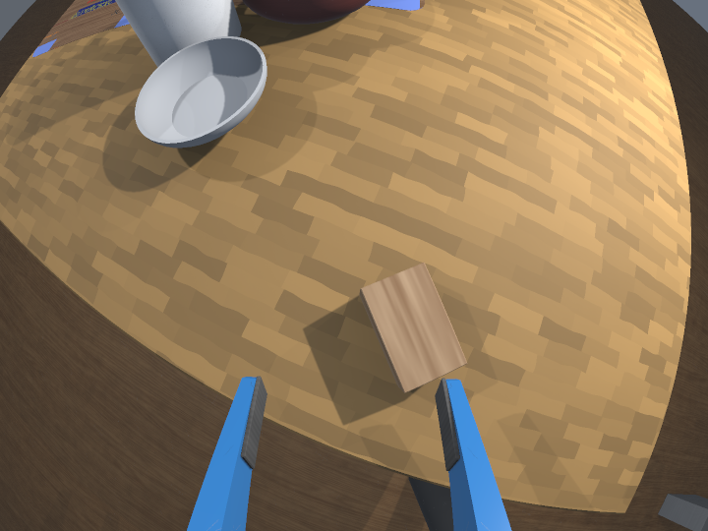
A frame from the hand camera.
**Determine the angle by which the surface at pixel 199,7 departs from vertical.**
0°.

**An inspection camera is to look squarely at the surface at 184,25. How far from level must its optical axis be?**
0°.

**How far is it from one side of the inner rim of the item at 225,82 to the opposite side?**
8.9 centimetres.

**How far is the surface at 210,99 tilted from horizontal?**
0°.

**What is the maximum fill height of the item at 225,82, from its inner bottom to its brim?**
2.3 centimetres.

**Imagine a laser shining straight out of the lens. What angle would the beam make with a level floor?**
78°.

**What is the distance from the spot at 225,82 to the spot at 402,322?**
20.0 centimetres.

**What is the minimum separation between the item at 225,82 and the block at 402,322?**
11.8 centimetres.

